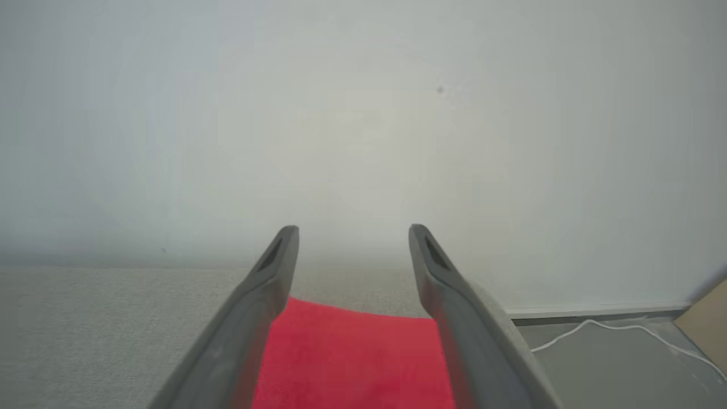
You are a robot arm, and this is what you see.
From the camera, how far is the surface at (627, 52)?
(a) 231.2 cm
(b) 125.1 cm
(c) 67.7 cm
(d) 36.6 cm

(d) 36.6 cm

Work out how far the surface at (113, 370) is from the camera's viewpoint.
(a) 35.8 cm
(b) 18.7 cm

(b) 18.7 cm

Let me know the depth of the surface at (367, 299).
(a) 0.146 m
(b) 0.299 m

(b) 0.299 m

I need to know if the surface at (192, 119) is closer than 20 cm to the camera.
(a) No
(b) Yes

(a) No

